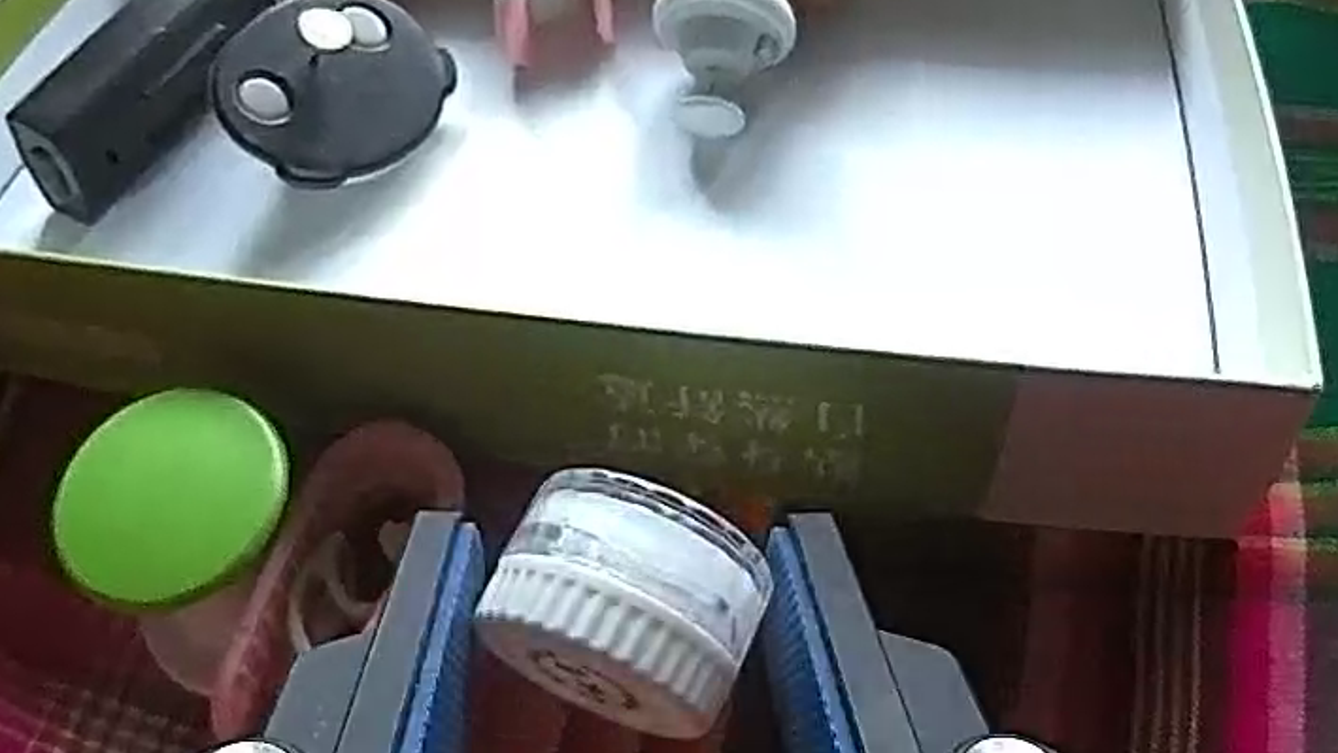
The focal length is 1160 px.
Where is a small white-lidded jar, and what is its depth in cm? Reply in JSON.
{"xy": [621, 625], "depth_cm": 10.3}
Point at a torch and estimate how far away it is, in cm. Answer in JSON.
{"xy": [140, 85], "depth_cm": 21.5}
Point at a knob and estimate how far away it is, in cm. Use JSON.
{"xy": [725, 38], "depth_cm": 20.3}
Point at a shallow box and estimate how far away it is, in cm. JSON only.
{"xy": [1244, 142], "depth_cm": 15.5}
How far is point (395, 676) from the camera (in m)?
0.090
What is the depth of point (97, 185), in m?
0.212
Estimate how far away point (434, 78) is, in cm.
21.4
